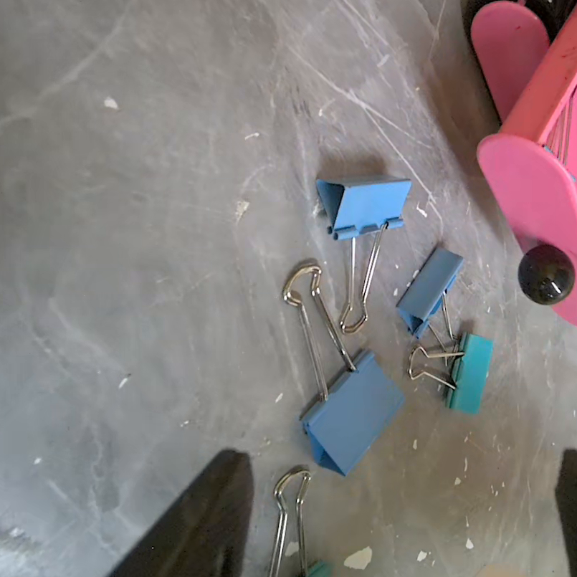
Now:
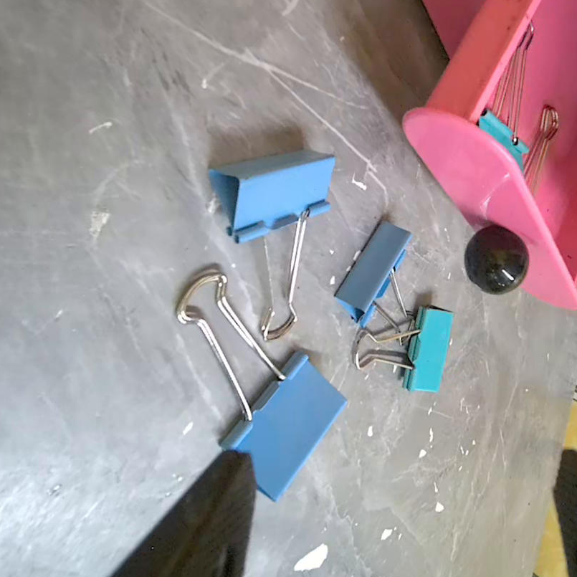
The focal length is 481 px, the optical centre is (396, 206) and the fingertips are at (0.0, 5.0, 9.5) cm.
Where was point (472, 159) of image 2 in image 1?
[533, 177]
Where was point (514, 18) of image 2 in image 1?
[569, 70]
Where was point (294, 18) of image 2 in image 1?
[385, 70]
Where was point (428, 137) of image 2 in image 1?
[497, 159]
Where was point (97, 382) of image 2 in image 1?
[224, 339]
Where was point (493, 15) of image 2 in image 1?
[552, 67]
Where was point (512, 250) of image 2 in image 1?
[561, 265]
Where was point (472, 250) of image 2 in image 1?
[525, 266]
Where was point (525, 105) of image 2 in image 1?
[571, 149]
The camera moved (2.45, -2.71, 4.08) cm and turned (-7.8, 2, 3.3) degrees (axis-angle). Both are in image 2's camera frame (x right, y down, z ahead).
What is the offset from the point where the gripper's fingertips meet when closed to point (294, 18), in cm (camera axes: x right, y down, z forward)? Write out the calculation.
Match in image 1: (385, 70)
Lens distortion: small
Without the rotation = (385, 70) rotated by (7.8, -2, -3.3) degrees = (357, -3)
Parallax in x = 357 − 294 = 63 px
Pixels from centre = 357 − 396 = -39 px
Depth = (focal length × move right − pixels from centre × move ahead) / parallax = (481 × 2.45 − (-39) × 4.08) / 63 = (1178.45 − (-159.12)) / 63 = 1337.57 / 63 = 21.2 cm
Right of the camera ≈ -4.5 cm
Down from the camera ≈ -7.8 cm
Offset = (right, down, depth) − fingertips = (-4.5, -7.8, 21.2) − (0.0, 5.0, 9.5) = (-4.5, -12.8, 11.7) cm
Is that point where the fingertips would close? no
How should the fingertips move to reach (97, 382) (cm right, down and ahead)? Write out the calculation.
Match in image 1: (224, 339)
Lens distortion: small
Without the rotation = (224, 339) rotated by (7.8, -2, -3.3) degrees = (216, 282)
Parallax in x = 216 − 97 = 119 px
Pixels from centre = 216 − 396 = -180 px
Depth = (focal length × move right − pixels from centre × move ahead) / parallax = (481 × 2.45 − (-180) × 4.08) / 119 = (1178.45 − (-734.4)) / 119 = 1912.85 / 119 = 16.1 cm
Right of the camera ≈ -10.0 cm
Down from the camera ≈ 5.5 cm
Offset = (right, down, depth) − fingertips = (-10.0, 5.5, 16.1) − (0.0, 5.0, 9.5) = (-10.0, 0.5, 6.6) cm
Is that point where the fingertips would close? no
